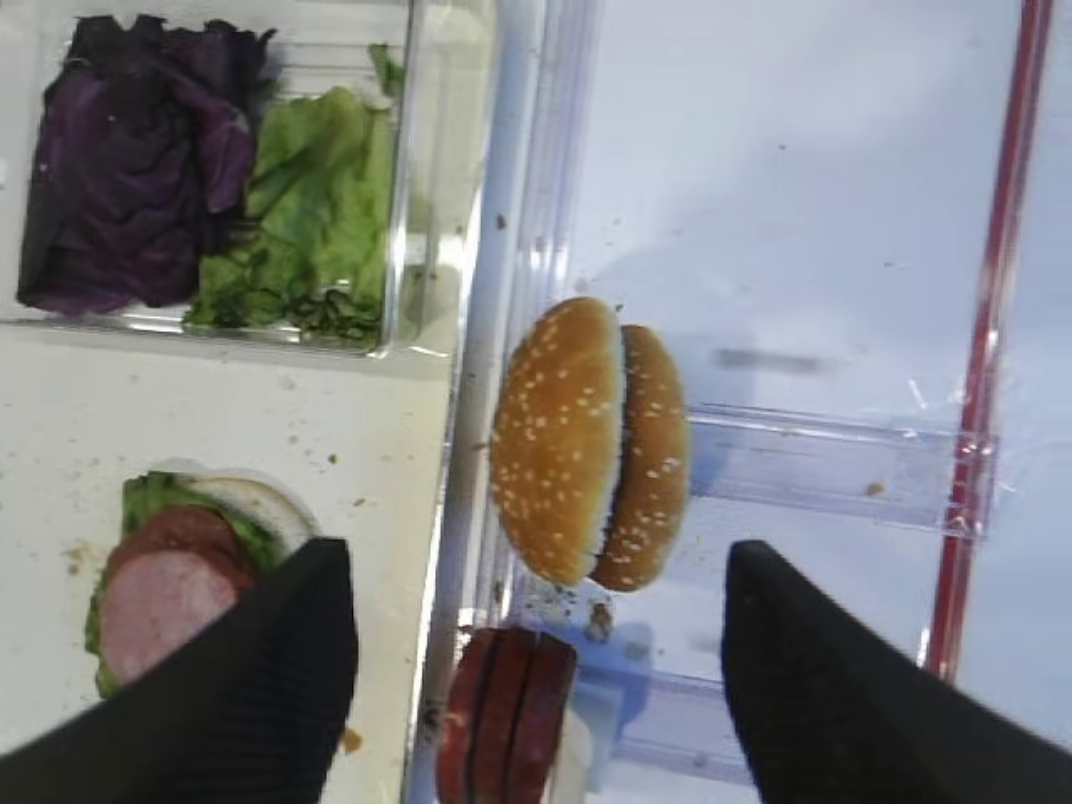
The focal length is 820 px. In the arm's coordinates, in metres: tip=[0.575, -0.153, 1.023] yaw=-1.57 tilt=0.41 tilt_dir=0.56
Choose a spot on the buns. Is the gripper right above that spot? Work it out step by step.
Buns: pixel (590, 439)
Spot straight below the gripper: (631, 477)
Gap right in the picture ≈ -0.011 m
Gap up in the picture ≈ 0.011 m
Picture right, in the arm's axes = (cos(yaw), sin(yaw)) = (cos(-1.57), sin(-1.57)) = (0.001, -1.000)
Picture up, in the arm's axes = (-sin(yaw), cos(yaw)) = (1.000, 0.001)
Move = gap right · picture right + gap up · picture up = -0.011 · (0.001, -1.000) + 0.011 · (1.000, 0.001) = (0.011, 0.011) m
Target = tip + move = (0.575, -0.153) + (0.011, 0.011) = (0.586, -0.142) m
Length of the move = √(0.011² + 0.011²) = 0.016 m
Lined up (within 0.02 m)? 0.016 < 0.02, so yes
